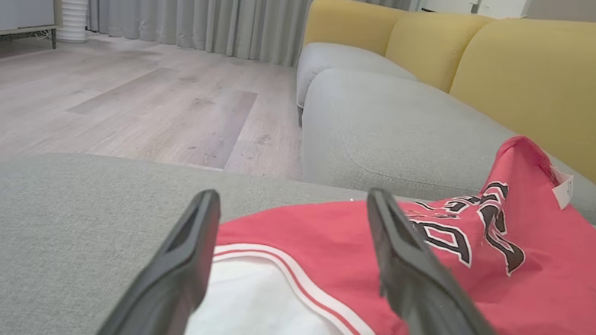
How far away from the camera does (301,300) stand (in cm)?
23.2

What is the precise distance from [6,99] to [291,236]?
5.885ft

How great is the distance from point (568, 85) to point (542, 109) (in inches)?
3.90

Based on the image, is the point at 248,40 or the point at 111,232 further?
the point at 248,40

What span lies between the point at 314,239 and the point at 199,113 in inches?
64.77

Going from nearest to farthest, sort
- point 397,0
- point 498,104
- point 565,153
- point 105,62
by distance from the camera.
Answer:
1. point 565,153
2. point 498,104
3. point 105,62
4. point 397,0

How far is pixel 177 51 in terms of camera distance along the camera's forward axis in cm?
326.6

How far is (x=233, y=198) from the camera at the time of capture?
1.250ft

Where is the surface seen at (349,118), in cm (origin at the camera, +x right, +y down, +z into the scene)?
(11.9, -11.3, 87.6)

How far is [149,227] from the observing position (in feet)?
1.00

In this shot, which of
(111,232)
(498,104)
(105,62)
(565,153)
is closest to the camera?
(111,232)

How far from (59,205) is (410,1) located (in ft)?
12.27

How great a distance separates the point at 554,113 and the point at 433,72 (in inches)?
34.23

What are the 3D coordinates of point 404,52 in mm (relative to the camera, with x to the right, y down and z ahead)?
(654, -705, 2305)

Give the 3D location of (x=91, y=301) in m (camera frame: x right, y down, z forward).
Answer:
(-0.127, 0.083, 0.224)

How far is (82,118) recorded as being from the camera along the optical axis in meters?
1.49

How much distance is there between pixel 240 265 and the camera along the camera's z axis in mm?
247

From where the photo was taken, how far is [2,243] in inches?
10.33

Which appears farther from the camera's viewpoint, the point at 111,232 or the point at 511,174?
the point at 511,174

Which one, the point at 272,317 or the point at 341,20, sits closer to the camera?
the point at 272,317

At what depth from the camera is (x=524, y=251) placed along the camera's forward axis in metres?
0.34

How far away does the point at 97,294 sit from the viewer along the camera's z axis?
229 millimetres

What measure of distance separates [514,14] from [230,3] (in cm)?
247.1
